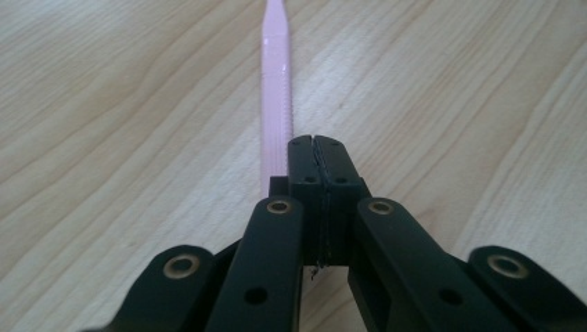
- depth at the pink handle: 12 cm
